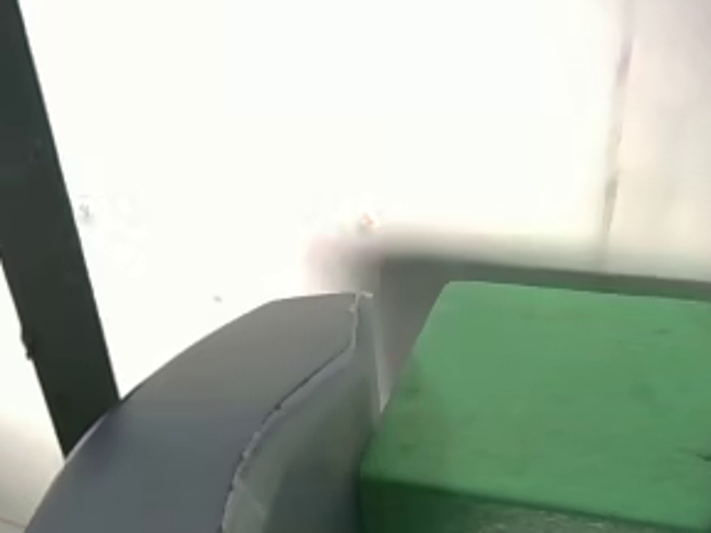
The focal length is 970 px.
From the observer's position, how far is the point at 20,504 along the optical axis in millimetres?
231

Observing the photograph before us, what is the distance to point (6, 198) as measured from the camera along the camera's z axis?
0.178m

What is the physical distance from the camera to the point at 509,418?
110 mm

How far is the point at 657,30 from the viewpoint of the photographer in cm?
12.2

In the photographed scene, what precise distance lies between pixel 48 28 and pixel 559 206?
83 mm

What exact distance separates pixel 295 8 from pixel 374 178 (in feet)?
0.087

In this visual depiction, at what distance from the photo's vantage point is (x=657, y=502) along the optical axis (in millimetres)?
97

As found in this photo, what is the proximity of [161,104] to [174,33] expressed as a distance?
0.012 meters

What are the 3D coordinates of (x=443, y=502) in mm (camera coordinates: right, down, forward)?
(10, 26, 104)

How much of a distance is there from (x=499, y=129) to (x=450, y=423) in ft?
0.150

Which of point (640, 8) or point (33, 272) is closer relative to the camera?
point (640, 8)

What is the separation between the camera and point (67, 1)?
15.1cm

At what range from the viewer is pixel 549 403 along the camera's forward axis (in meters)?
0.112

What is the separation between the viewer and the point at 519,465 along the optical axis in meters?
0.104

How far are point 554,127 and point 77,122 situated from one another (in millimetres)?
78

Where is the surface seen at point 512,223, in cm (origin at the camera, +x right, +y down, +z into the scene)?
(2.3, -0.6, 14.3)

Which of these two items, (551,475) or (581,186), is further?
(581,186)

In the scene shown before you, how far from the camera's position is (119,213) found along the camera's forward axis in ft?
0.558

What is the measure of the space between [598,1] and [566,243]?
0.034 meters

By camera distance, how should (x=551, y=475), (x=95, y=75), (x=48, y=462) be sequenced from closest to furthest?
(x=551, y=475) < (x=95, y=75) < (x=48, y=462)

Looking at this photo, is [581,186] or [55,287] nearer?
[581,186]

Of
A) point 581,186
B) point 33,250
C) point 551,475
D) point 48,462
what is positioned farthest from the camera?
point 48,462

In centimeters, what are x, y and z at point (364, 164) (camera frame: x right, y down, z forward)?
(0.1, -1.5, 14.7)
